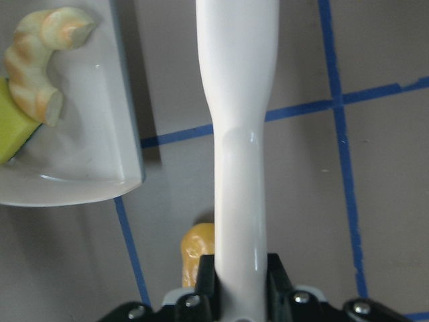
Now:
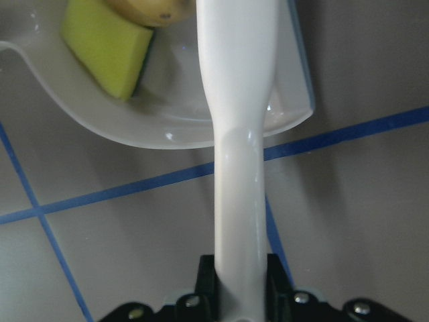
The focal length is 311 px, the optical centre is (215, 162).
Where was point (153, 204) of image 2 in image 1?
out of view
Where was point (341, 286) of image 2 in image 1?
out of view
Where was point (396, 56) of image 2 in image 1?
hidden
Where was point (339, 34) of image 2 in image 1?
hidden
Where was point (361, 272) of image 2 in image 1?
out of view
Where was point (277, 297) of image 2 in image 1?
on the gripper
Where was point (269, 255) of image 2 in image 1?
on the gripper
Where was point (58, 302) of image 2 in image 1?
out of view
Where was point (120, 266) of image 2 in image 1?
out of view
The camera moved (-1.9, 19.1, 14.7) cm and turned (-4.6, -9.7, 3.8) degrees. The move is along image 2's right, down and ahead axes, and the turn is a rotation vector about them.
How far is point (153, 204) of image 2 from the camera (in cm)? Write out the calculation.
Match in image 1: out of view, so can't triangulate
Depth: about 28.4 cm
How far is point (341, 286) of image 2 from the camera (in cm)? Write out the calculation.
Match in image 1: out of view, so can't triangulate
Depth: about 25.5 cm
